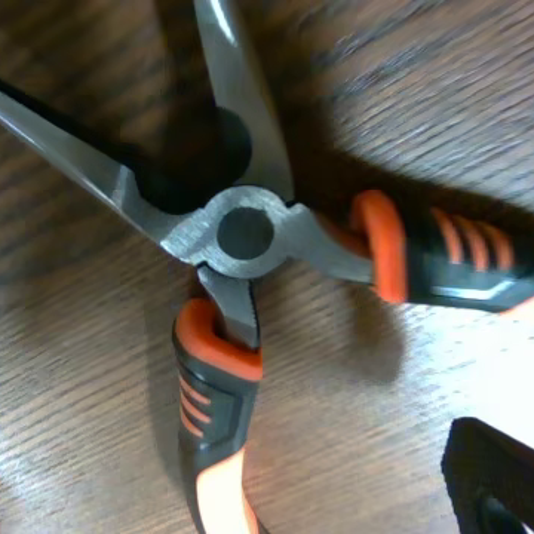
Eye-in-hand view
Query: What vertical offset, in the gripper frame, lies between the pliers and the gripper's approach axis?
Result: I'd say 4.0cm up.
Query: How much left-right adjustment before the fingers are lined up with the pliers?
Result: Roughly 3.6cm right.
